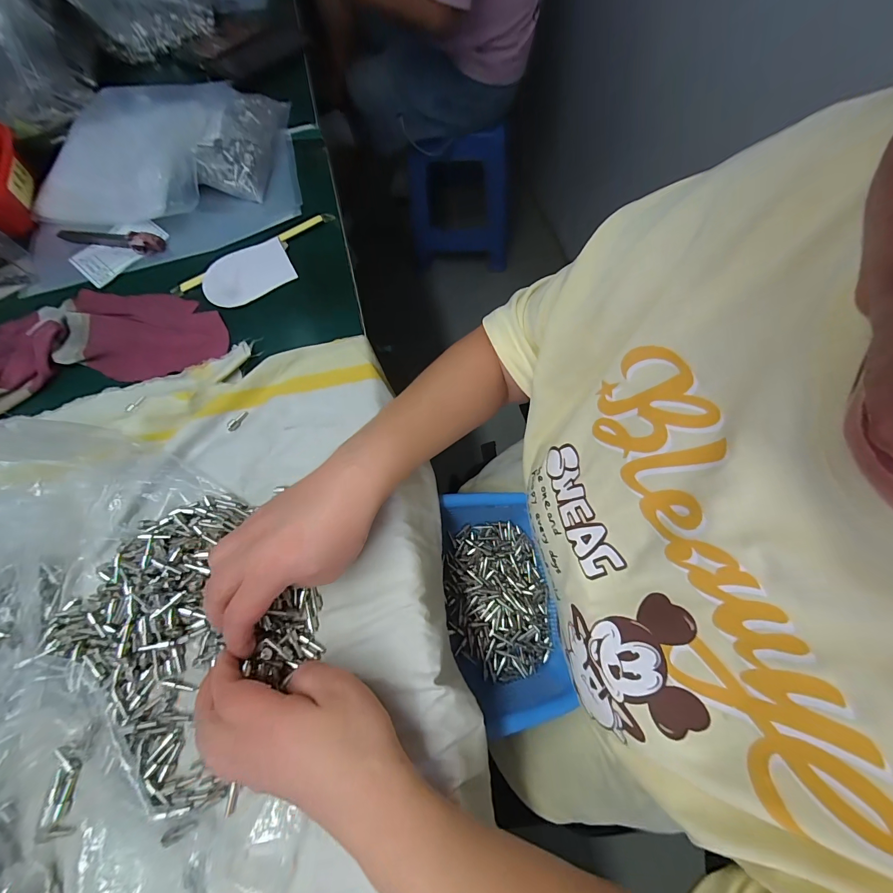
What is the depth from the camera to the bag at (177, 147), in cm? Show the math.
Edges: (42, 183), (274, 162)
Physical size parallel to the image plane ≈ 29.2 cm
Apparent size = sqrt((274 - 42)^2 + (183 - 162)^2) = 233 px
Focal length ≈ 380 px
Depth = focal length * physical size / apparent size = 380 * 29.2 / 233 = 47.6 cm
